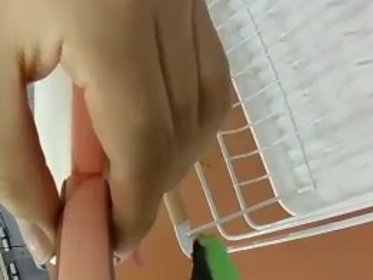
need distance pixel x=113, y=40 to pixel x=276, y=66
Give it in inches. 15 in
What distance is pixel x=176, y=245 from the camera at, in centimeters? 67 cm
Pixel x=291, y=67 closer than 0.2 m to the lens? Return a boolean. false
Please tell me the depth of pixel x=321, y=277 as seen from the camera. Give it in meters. 0.49 m
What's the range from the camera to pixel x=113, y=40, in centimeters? 14 cm
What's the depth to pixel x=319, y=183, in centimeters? 48 cm
